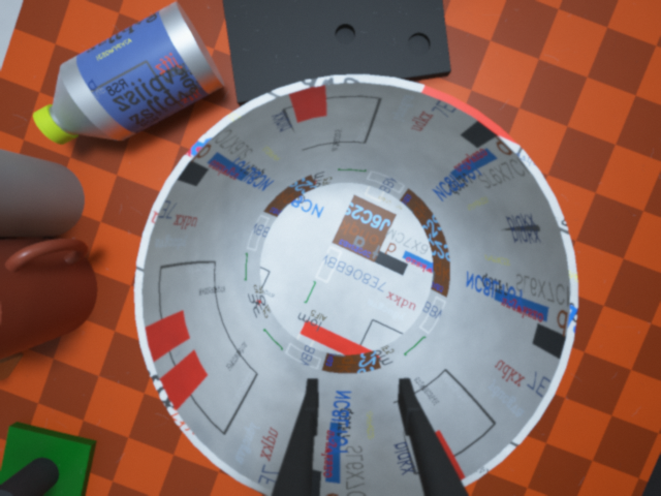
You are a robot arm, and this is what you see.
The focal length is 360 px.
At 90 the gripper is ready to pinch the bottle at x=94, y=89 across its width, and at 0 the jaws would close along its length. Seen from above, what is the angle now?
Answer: 27°
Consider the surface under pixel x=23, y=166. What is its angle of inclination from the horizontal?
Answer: 89°
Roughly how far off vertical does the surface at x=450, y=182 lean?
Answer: 10°
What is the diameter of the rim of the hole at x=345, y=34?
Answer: 1.8 centimetres
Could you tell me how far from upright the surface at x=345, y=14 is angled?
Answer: 90°
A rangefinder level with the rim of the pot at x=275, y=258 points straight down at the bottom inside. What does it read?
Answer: 15.4 centimetres
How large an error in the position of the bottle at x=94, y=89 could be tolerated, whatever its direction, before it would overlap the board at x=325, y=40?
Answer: 0.9 centimetres
